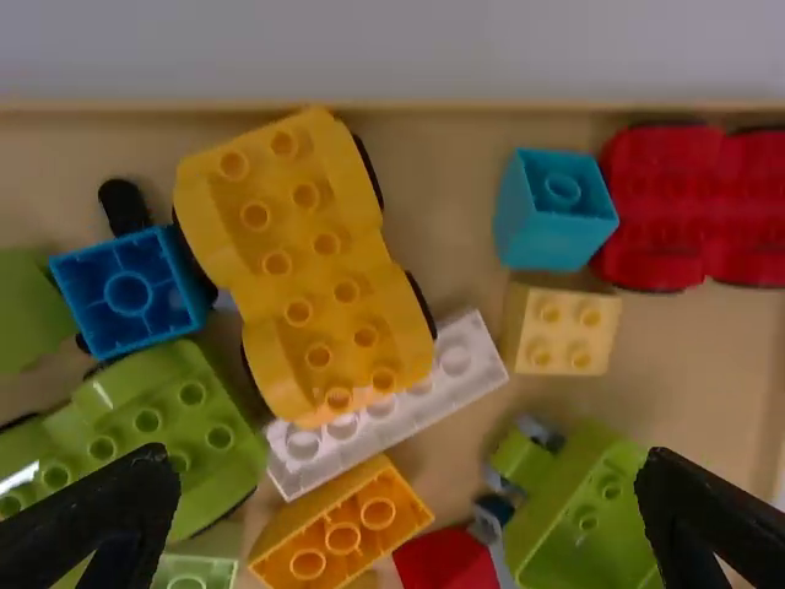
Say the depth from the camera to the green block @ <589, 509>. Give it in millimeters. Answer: Maybe 201 millimeters.
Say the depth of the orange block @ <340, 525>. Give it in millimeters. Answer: Maybe 178 millimeters.
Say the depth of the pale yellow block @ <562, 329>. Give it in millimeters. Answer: Maybe 182 millimeters.
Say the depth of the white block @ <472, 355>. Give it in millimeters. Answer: Maybe 182 millimeters.
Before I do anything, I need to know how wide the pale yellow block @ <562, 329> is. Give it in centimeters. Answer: Just about 4.4 centimeters.
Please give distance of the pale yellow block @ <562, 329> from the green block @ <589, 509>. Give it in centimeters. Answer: Estimated: 8.2 centimeters.
